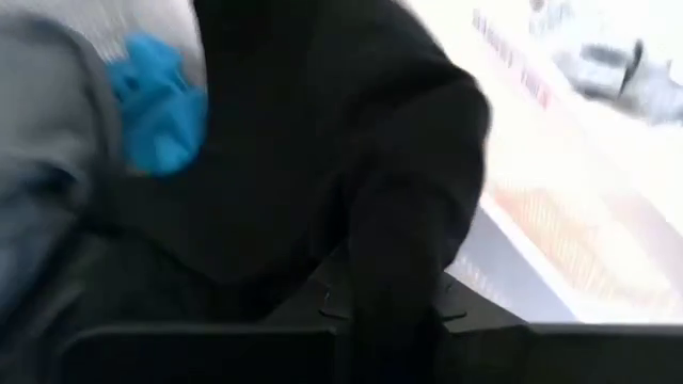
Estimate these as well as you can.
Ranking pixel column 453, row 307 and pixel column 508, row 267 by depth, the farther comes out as pixel column 508, row 267.
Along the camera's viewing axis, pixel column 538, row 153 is 0.237 meters out.
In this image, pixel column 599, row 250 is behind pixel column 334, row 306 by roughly 0.158 meters.
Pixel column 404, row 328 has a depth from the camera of 0.068 meters.
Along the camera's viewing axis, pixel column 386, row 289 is 0.071 meters out.
